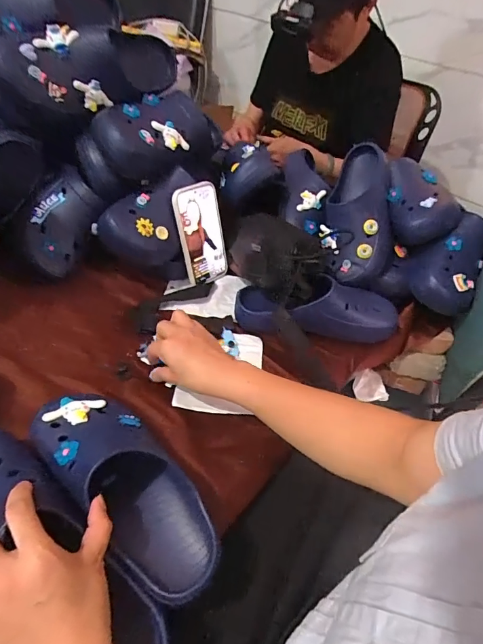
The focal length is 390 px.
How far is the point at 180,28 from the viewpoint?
180.6cm

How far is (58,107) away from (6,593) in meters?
0.58

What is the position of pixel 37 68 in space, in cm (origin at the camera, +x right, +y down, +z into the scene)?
(-27.5, -34.2, 53.0)

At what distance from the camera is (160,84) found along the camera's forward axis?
666 millimetres

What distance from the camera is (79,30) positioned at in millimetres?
548

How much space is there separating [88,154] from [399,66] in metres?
1.07

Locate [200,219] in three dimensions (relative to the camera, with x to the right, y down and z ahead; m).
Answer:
(-0.069, -0.172, 0.656)

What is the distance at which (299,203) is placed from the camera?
72.0 centimetres

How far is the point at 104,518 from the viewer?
0.35m

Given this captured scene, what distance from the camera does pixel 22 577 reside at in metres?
0.28

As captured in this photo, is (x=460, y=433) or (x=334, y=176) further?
(x=334, y=176)

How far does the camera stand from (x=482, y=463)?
0.865 ft

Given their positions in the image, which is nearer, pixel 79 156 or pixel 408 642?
pixel 408 642

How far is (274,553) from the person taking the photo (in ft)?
1.55

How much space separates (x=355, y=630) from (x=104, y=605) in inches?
7.58

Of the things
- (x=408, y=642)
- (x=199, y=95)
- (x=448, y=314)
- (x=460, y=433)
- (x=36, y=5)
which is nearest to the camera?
(x=408, y=642)

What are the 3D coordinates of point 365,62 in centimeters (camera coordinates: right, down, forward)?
(35.7, -74.7, 112.8)

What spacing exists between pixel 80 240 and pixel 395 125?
1.23 meters

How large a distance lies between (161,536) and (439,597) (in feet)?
0.87

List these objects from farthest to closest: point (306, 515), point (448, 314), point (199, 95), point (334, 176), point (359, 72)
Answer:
1. point (199, 95)
2. point (359, 72)
3. point (334, 176)
4. point (448, 314)
5. point (306, 515)

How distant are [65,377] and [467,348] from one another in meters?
0.64

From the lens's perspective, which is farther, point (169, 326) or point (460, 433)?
point (169, 326)

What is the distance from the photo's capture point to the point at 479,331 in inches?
24.79
